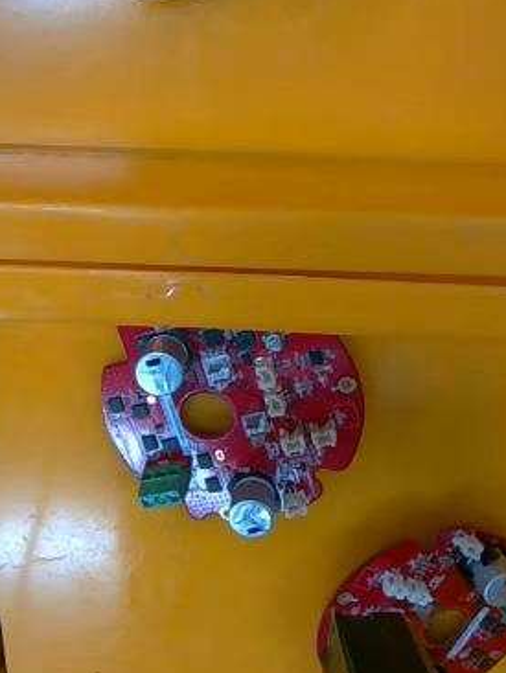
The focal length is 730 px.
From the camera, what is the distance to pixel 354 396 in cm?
25.4

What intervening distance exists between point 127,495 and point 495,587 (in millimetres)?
139

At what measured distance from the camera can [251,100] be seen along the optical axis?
22.7 centimetres

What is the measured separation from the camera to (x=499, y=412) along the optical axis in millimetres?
277

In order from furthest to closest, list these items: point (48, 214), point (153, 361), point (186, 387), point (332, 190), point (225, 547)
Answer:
point (225, 547) > point (186, 387) > point (153, 361) > point (332, 190) > point (48, 214)

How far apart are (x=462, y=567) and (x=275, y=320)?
0.502ft

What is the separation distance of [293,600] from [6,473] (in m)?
0.126

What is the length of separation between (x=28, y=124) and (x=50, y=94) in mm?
12

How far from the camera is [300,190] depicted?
198 mm

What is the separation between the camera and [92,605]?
294 millimetres

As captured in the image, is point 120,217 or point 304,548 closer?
point 120,217

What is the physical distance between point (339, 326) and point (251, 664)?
18.8 centimetres

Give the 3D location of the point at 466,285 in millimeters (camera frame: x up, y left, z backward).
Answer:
(13, -54, -189)

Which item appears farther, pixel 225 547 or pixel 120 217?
pixel 225 547

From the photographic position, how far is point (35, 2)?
0.687 feet

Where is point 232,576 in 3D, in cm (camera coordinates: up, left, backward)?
(-9.6, 0.9, -29.4)

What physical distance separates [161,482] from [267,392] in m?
0.052

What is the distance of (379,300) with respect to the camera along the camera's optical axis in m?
0.188

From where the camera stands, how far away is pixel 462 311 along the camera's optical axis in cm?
19.2

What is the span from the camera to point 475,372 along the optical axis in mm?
269

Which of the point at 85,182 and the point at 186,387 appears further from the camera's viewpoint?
the point at 186,387

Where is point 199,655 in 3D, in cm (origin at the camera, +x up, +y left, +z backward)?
(-13.3, 2.3, -30.8)

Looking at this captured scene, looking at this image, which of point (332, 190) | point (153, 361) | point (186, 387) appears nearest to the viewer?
point (332, 190)
